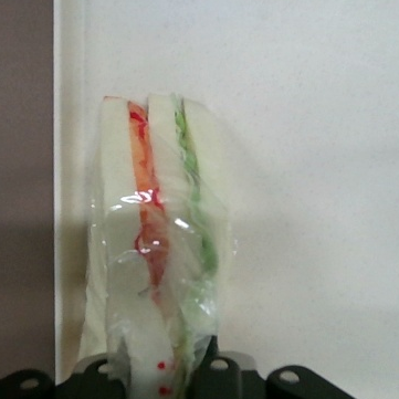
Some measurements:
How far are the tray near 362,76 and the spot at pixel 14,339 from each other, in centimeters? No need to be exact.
approximately 21 cm

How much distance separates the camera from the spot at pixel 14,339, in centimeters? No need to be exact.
approximately 22 cm

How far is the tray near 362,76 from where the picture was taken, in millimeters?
approximately 193 mm

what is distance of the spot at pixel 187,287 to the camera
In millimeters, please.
approximately 144 mm

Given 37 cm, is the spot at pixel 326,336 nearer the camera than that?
yes

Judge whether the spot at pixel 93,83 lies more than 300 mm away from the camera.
no

